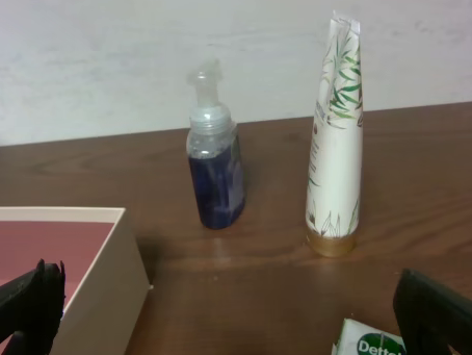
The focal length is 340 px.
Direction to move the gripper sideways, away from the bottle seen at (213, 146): right.
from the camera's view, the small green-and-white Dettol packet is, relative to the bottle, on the right.
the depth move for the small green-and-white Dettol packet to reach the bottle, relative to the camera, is farther
